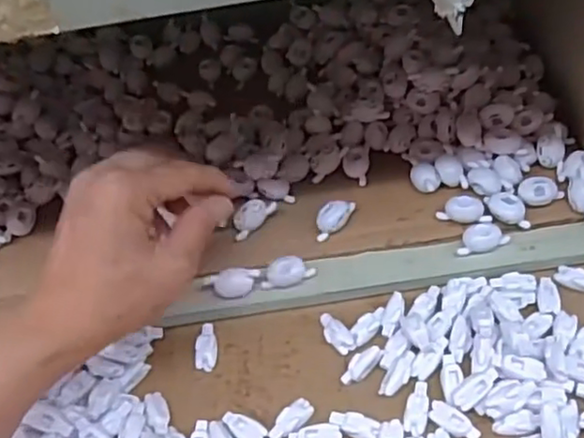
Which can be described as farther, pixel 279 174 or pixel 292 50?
pixel 292 50

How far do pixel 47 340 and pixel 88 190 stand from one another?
7.4 centimetres

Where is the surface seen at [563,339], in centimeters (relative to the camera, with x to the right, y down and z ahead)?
(15.5, 6.9, 35.9)

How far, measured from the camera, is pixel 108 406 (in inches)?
14.55

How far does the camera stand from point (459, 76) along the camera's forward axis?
1.461 feet

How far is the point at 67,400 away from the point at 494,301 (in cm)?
25.1

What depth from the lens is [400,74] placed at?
46.9 cm

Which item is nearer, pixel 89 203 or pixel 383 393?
pixel 89 203

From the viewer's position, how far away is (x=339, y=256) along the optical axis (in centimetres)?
41.7

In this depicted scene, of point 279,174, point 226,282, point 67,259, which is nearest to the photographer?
point 67,259

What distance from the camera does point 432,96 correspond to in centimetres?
45.5

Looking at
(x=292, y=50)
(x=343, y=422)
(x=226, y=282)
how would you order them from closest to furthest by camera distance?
1. (x=343, y=422)
2. (x=226, y=282)
3. (x=292, y=50)

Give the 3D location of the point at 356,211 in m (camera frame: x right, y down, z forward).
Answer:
(0.044, -0.005, 0.437)

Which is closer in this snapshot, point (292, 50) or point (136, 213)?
point (136, 213)

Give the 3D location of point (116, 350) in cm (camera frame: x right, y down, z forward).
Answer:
(-10.4, 7.8, 39.3)

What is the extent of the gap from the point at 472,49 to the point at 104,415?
353 mm

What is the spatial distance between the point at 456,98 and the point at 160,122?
22.9cm

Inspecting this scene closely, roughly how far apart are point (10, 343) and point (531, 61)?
39.5 cm

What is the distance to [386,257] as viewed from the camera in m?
0.41

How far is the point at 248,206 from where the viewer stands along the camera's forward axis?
1.411 feet

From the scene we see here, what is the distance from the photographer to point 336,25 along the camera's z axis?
540 mm

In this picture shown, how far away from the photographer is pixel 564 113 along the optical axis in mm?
453

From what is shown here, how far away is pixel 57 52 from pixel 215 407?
0.35 metres
